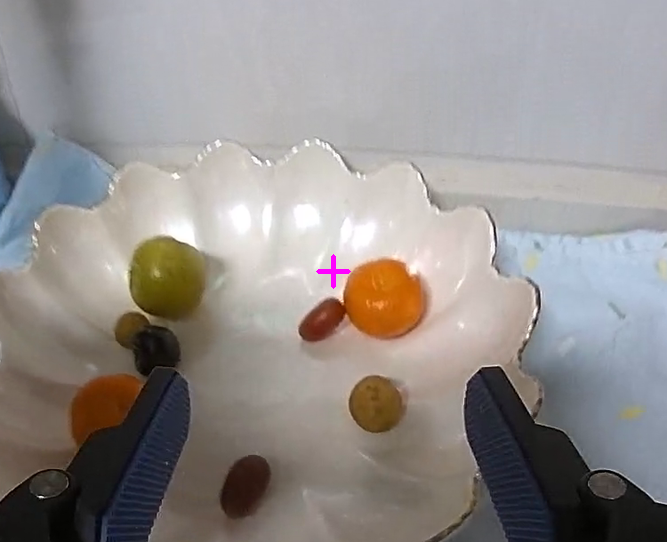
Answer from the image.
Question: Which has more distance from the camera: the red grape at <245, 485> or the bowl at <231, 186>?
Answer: The bowl.

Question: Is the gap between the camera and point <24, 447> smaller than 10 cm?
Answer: No.

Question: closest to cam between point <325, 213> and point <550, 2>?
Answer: Point <550, 2>.

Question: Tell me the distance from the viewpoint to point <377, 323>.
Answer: About 29 cm.

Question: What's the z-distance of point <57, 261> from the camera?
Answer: About 30 cm.

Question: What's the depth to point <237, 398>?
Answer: About 28 cm.

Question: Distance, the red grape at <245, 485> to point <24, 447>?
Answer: About 10 cm.

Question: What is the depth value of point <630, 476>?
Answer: About 24 cm.

